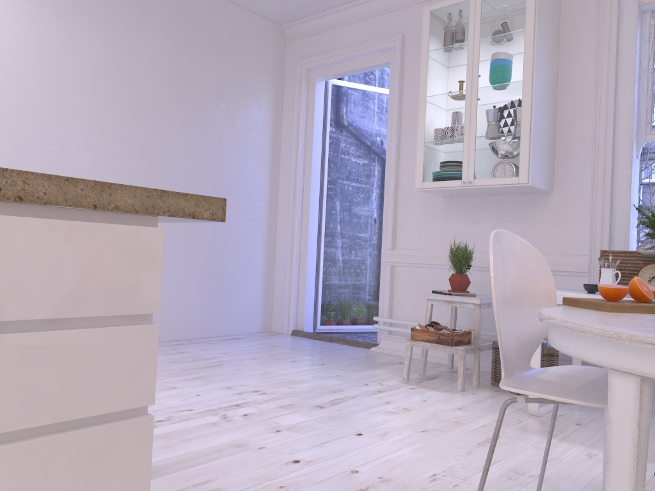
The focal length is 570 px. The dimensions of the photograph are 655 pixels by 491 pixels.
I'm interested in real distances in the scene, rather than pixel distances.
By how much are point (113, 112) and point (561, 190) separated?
3198 millimetres

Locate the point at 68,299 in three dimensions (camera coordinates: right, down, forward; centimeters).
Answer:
(-39, 8, 85)

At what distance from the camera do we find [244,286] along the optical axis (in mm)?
5154

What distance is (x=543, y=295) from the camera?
1.72 meters

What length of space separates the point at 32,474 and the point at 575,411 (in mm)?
2784

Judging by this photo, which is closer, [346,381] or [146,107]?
[346,381]

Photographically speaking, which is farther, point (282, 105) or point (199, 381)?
point (282, 105)

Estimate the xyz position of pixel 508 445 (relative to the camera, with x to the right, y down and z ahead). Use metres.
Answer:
(0.75, 0.82, 2.34)

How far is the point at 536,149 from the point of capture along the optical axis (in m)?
3.52

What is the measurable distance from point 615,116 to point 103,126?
3.47 meters

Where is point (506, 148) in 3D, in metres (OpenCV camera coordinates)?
(1.12, -0.61, 3.55)

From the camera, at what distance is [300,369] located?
12.0ft

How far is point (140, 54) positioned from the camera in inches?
170

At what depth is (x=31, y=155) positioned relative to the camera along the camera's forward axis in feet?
12.3

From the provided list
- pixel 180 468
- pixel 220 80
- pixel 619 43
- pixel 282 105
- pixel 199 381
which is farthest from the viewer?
pixel 282 105

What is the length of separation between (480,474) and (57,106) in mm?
3492

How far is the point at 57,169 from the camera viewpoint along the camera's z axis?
387 centimetres

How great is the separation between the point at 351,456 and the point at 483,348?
5.29 feet

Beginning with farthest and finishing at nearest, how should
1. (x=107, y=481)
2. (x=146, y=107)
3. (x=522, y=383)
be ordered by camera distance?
(x=146, y=107) > (x=522, y=383) > (x=107, y=481)

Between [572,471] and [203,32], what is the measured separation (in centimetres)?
421

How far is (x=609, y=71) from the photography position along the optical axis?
3549mm

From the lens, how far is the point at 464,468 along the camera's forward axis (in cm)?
205
